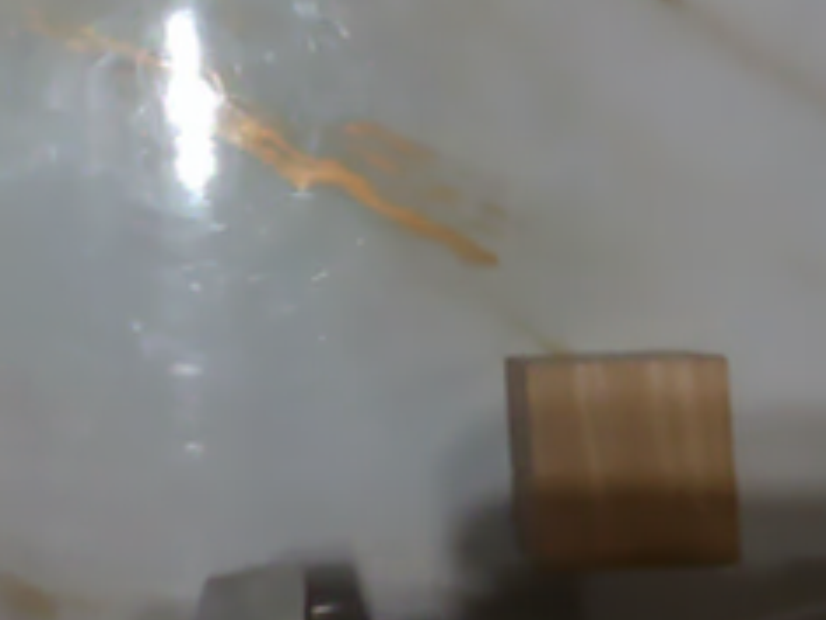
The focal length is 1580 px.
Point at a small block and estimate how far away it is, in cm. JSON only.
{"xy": [617, 418], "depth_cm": 23.2}
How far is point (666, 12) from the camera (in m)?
0.265
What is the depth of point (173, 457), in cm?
26.1
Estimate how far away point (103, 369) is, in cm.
26.2
